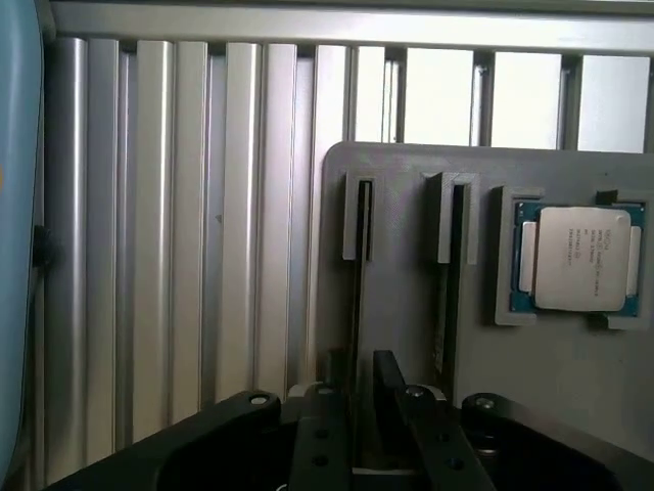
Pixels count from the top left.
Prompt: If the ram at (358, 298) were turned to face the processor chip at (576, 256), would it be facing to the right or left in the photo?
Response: right

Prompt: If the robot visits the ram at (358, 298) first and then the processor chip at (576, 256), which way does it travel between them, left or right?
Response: right

